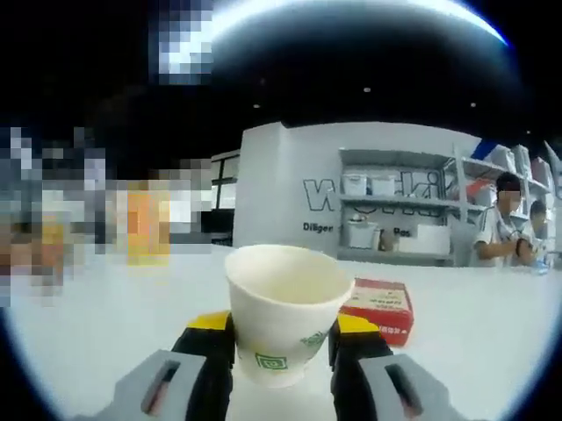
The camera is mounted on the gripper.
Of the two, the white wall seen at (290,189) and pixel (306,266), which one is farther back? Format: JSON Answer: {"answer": "white wall seen at (290,189)"}
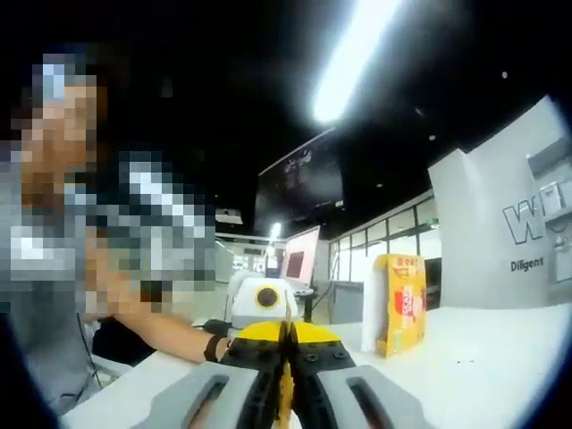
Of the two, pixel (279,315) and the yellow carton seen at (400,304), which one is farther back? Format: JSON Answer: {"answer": "yellow carton seen at (400,304)"}
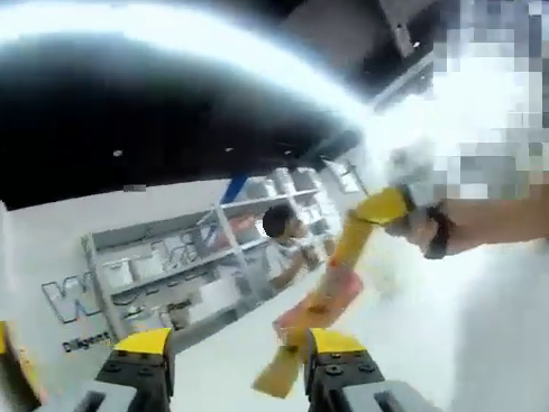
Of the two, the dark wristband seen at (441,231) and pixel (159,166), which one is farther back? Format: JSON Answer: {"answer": "pixel (159,166)"}
